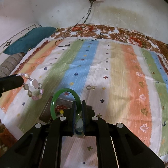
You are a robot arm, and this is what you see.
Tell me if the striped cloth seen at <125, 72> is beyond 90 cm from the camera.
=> No
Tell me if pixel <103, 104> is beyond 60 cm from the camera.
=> No
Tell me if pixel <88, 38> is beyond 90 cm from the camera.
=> No
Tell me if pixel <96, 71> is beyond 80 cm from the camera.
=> No
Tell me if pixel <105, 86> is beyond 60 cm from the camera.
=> No
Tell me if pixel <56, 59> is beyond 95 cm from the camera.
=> No
